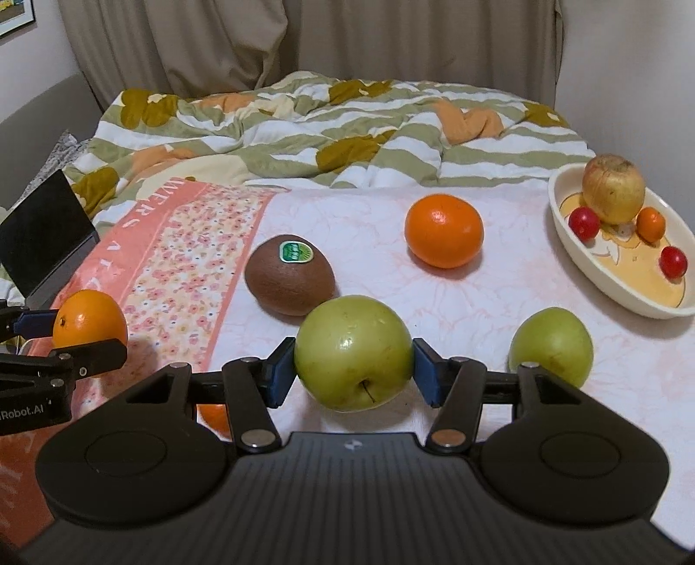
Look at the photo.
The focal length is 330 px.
How wide should I open the fingers to get around the green apple at x=353, y=348?
1) 22.0cm 2) 2.1cm 3) 10.1cm 4) 4.6cm
4
Estimate the distance between the camera and the green apple at x=353, y=348.
1) 7.4cm 2) 11.4cm 3) 4.8cm 4) 17.7cm
2
I need the actual distance from the green apple at x=353, y=348 to the white dish at x=565, y=181, not the on-screen one.
1) 10.6cm 2) 17.4cm 3) 28.6cm 4) 6.5cm
3
